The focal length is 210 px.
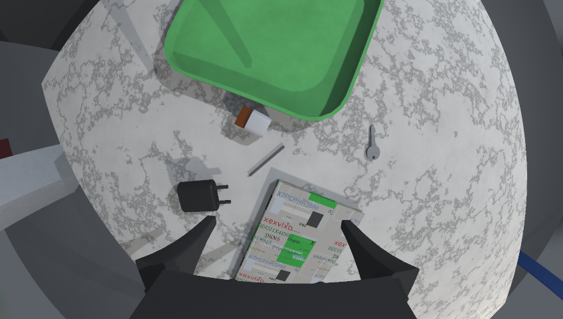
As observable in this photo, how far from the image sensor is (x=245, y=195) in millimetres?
256

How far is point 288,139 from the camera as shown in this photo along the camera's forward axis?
0.244 meters

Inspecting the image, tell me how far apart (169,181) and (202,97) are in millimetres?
115

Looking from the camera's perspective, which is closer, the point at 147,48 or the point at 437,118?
the point at 147,48

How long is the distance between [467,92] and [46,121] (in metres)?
2.198

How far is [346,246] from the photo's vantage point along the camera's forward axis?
27.7 centimetres

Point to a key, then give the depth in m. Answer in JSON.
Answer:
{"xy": [372, 147], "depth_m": 0.246}

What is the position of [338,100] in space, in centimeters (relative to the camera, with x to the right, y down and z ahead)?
(6.5, -6.8, 23.3)

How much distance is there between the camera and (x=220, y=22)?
0.210 m

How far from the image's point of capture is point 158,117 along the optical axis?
0.764 ft

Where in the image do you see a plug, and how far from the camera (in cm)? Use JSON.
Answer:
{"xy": [200, 195], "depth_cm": 23.3}

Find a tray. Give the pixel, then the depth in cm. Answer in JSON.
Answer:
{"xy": [275, 50], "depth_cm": 22.0}

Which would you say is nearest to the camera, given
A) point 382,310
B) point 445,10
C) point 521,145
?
point 382,310

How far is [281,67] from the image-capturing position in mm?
224

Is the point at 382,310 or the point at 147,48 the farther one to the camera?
the point at 147,48

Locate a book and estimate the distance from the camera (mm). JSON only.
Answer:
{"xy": [296, 237], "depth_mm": 260}

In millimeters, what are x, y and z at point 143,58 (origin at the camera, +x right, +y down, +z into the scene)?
(-180, -132, 216)

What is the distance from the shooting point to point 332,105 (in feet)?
0.768

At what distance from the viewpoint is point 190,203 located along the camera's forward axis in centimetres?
23.4

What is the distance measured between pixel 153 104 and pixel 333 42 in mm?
232

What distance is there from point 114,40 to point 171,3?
3.98 inches
